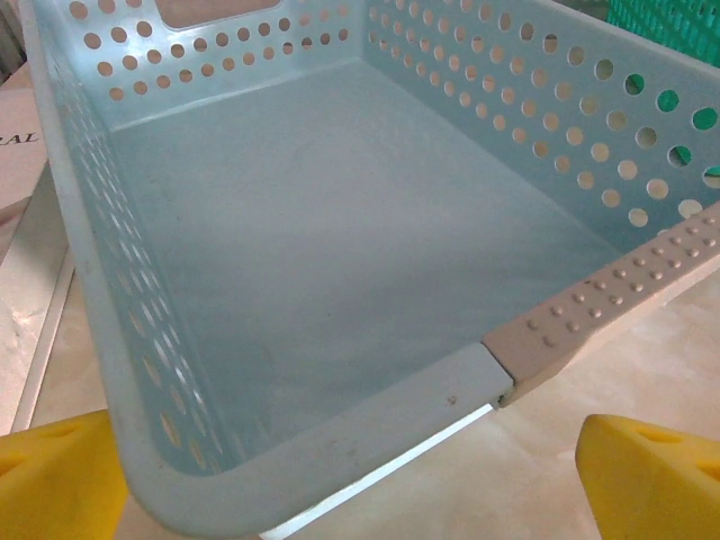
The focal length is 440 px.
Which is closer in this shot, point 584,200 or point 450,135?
point 584,200

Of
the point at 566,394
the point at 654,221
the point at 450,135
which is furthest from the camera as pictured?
the point at 450,135

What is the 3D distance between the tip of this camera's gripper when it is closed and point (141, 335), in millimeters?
55

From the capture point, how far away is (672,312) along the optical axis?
0.187m

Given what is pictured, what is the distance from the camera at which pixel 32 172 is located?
19.2cm

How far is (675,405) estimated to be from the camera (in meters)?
0.161

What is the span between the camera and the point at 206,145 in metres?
0.266

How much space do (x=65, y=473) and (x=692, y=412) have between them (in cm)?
19.3

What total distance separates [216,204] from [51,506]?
0.178 m

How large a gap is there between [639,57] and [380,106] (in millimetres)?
153

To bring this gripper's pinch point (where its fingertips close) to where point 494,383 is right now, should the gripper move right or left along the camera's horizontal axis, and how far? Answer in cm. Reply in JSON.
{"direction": "right", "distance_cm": 2.5}

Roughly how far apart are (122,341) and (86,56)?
23.8 centimetres

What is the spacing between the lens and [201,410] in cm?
14.1

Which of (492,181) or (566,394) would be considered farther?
(492,181)

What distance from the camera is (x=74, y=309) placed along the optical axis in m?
0.191

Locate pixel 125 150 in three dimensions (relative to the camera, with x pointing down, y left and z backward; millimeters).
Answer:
(-74, 135, -261)

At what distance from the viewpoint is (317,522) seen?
13.8 centimetres

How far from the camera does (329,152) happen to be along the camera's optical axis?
25.8cm

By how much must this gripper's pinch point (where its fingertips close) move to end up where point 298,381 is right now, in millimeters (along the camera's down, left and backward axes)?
(6, 21, -73)

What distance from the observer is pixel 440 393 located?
77 mm

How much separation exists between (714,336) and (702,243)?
0.364 ft

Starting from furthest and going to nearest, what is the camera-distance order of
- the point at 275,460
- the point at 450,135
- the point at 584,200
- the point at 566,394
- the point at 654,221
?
the point at 450,135, the point at 584,200, the point at 654,221, the point at 566,394, the point at 275,460

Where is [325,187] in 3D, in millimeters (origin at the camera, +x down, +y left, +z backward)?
(-46, 14, -237)

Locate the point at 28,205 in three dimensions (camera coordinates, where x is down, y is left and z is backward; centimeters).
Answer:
(-2.8, 13.3, -18.0)

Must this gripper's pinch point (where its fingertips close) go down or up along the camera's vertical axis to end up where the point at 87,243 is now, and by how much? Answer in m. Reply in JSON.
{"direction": "up", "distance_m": 0.041}

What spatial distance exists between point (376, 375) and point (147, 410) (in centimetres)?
10.1
